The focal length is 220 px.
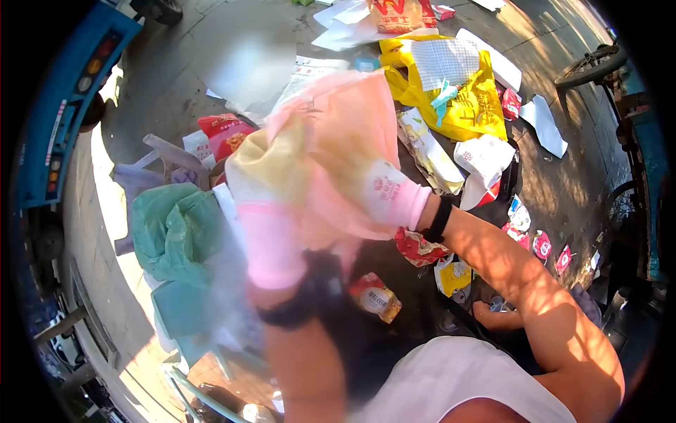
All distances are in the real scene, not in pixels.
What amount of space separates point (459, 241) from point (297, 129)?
0.849 feet

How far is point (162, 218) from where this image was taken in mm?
357

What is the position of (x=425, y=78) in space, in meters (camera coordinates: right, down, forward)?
(0.211, -0.383, 0.446)

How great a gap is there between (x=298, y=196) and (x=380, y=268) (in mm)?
498

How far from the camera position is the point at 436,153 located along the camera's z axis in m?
0.518

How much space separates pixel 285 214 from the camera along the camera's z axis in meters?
0.170

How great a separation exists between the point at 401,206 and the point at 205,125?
1.691 feet

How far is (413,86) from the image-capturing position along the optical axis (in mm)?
458

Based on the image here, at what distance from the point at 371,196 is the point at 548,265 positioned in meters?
0.861

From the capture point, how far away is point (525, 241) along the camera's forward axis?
554 millimetres

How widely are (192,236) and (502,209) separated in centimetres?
88.6

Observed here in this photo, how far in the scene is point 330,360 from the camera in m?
0.229

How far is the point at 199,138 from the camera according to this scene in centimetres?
57.5

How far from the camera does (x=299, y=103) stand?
0.176m

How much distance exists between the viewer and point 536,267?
228mm

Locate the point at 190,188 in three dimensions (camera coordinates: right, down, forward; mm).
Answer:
(-380, -90, 427)

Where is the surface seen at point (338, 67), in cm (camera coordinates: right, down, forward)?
(-2.0, -45.2, 50.3)

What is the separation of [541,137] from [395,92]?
1.939ft
